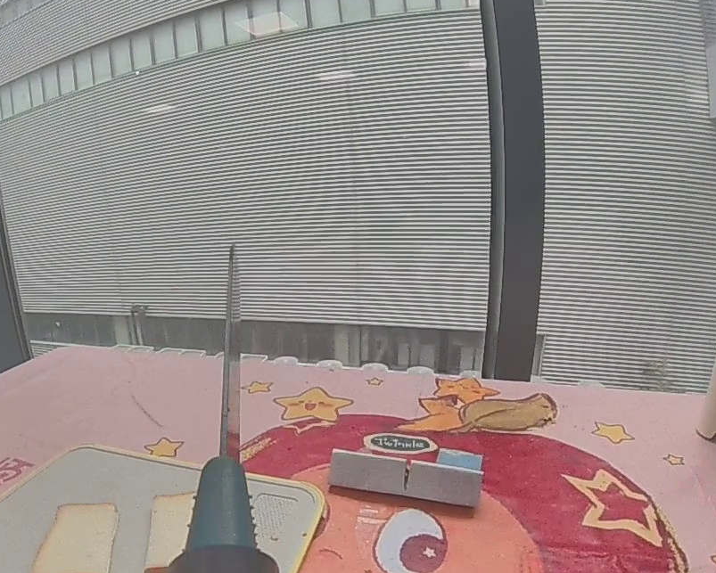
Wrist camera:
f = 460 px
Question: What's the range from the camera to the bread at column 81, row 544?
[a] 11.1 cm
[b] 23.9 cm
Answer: [b] 23.9 cm

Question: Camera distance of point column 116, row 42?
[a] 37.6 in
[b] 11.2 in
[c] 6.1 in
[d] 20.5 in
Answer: [a] 37.6 in

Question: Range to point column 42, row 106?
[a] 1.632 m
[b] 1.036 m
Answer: [b] 1.036 m

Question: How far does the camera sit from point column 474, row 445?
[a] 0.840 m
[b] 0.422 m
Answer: [b] 0.422 m

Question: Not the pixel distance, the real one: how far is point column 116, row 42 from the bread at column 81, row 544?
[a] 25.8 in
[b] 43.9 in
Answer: [b] 43.9 in

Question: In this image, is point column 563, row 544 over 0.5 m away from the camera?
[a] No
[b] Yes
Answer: [a] No

